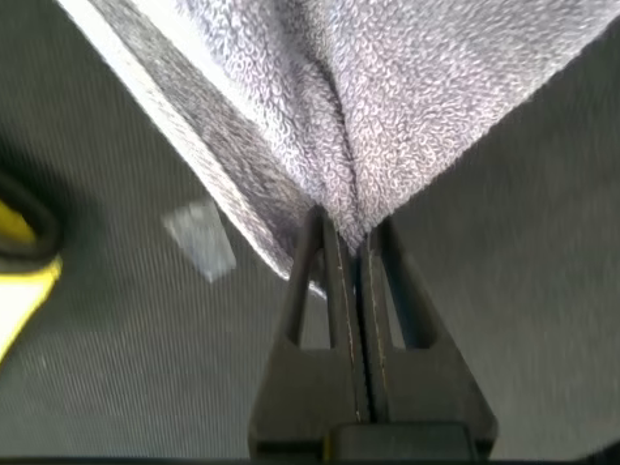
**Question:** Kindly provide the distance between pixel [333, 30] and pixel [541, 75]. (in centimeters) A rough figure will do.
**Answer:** 6

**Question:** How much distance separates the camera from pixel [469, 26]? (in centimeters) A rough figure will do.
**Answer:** 11

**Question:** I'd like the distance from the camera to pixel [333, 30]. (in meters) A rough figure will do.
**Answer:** 0.11

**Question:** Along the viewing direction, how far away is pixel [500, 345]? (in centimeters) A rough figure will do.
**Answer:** 18

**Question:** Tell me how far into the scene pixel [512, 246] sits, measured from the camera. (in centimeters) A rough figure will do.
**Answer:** 15

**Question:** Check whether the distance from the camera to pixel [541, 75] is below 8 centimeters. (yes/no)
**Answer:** no

